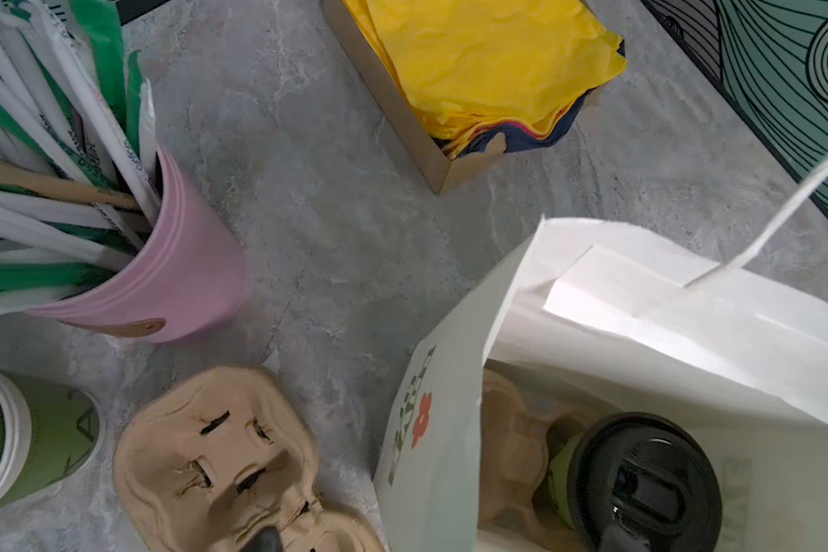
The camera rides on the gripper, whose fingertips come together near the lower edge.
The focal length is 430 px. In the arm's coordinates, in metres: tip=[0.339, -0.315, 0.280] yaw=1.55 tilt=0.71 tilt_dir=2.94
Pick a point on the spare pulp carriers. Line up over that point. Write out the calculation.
Spare pulp carriers: at (237, 470)
Going straight down, the gripper lands at: (386, 448)
Error right in the picture ≈ -0.107 m
Error up in the picture ≈ -0.010 m
Picture right, in the arm's axes = (cos(yaw), sin(yaw)) = (cos(1.55), sin(1.55)) = (0.021, 1.000)
Picture up, in the arm's axes = (-sin(yaw), cos(yaw)) = (-1.000, 0.021)
Move = error right × picture right + error up × picture up = -0.107 × (0.021, 1.000) + (-0.010) × (-1.000, 0.021) = (0.008, -0.107) m
Target = tip + move = (0.339, -0.315) + (0.008, -0.107) = (0.347, -0.422) m
Distance to move = √(0.008² + (-0.107)²) = 0.107 m
Lined up before moving (within 0.02 m)? 0.107 ≥ 0.02, so no
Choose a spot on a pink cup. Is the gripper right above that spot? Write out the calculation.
Pink cup: at (185, 287)
Going straight down, the gripper lands at: (386, 448)
Error right in the picture ≈ -0.126 m
Error up in the picture ≈ 0.096 m
Picture right, in the arm's axes = (cos(yaw), sin(yaw)) = (cos(1.55), sin(1.55)) = (0.021, 1.000)
Picture up, in the arm's axes = (-sin(yaw), cos(yaw)) = (-1.000, 0.021)
Move = error right × picture right + error up × picture up = -0.126 × (0.021, 1.000) + 0.096 × (-1.000, 0.021) = (-0.099, -0.124) m
Target = tip + move = (0.339, -0.315) + (-0.099, -0.124) = (0.240, -0.439) m
Distance to move = √((-0.099)² + (-0.124)²) = 0.159 m
Lined up (within 0.02 m)? 0.159 ≥ 0.02, so no
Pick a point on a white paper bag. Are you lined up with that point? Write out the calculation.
White paper bag: at (664, 333)
Going straight down, the gripper lands at: (386, 448)
Error right in the picture ≈ 0.104 m
Error up in the picture ≈ 0.057 m
Picture right, in the arm's axes = (cos(yaw), sin(yaw)) = (cos(1.55), sin(1.55)) = (0.021, 1.000)
Picture up, in the arm's axes = (-sin(yaw), cos(yaw)) = (-1.000, 0.021)
Move = error right × picture right + error up × picture up = 0.104 × (0.021, 1.000) + 0.057 × (-1.000, 0.021) = (-0.055, 0.105) m
Target = tip + move = (0.339, -0.315) + (-0.055, 0.105) = (0.284, -0.210) m
Distance to move = √((-0.055)² + 0.105²) = 0.119 m
Lined up (within 0.02 m)? 0.119 ≥ 0.02, so no
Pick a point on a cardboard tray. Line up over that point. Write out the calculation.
Cardboard tray: at (388, 102)
Going straight down, the gripper lands at: (386, 448)
Error right in the picture ≈ -0.006 m
Error up in the picture ≈ 0.284 m
Picture right, in the arm's axes = (cos(yaw), sin(yaw)) = (cos(1.55), sin(1.55)) = (0.021, 1.000)
Picture up, in the arm's axes = (-sin(yaw), cos(yaw)) = (-1.000, 0.021)
Move = error right × picture right + error up × picture up = -0.006 × (0.021, 1.000) + 0.284 × (-1.000, 0.021) = (-0.284, 0.000) m
Target = tip + move = (0.339, -0.315) + (-0.284, 0.000) = (0.055, -0.315) m
Distance to move = √((-0.284)² + 0.000²) = 0.284 m
Lined up before moving (within 0.02 m)? 0.284 ≥ 0.02, so no
